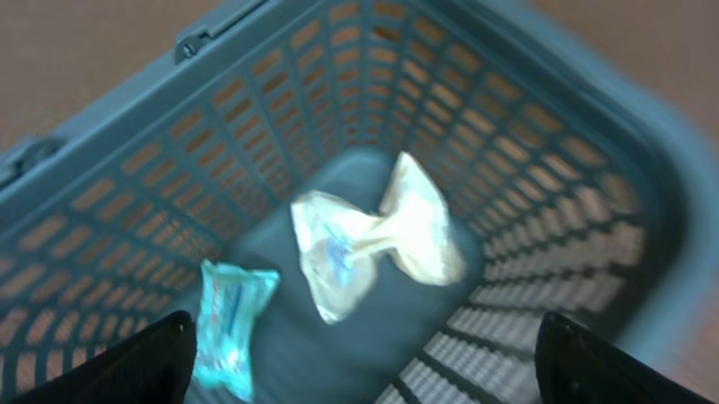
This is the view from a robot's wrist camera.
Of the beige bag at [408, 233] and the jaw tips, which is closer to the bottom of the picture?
The jaw tips.

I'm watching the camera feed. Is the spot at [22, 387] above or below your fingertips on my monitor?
Below.

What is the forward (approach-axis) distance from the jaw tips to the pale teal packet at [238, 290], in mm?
229

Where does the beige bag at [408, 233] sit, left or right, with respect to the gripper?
right

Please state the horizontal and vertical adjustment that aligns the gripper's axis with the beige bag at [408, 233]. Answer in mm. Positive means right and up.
51, -126

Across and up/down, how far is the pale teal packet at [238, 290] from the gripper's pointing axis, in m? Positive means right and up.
-0.13, -0.18

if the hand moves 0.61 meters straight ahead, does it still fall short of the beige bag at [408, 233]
No.

